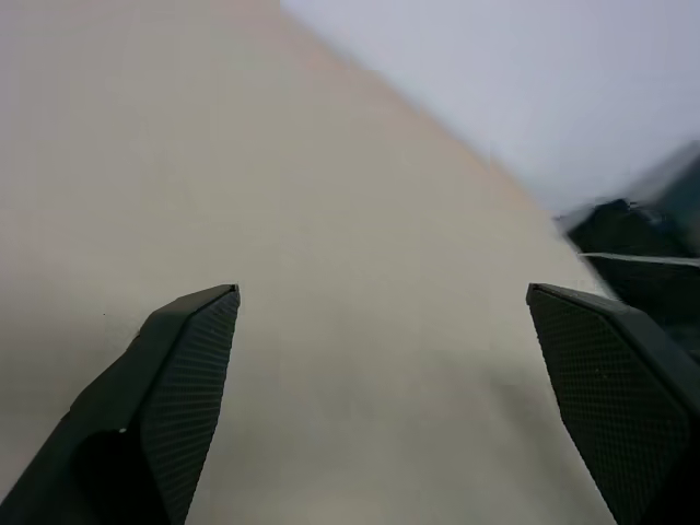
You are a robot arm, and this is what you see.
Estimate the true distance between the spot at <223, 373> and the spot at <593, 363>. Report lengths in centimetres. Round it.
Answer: about 7 centimetres
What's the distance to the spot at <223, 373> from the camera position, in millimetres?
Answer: about 92 millimetres
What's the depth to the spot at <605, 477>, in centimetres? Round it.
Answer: about 7 centimetres
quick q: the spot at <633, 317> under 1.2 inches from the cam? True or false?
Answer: false
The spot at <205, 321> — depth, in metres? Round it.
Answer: about 0.08 metres
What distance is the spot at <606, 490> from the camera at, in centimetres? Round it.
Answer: about 7 centimetres
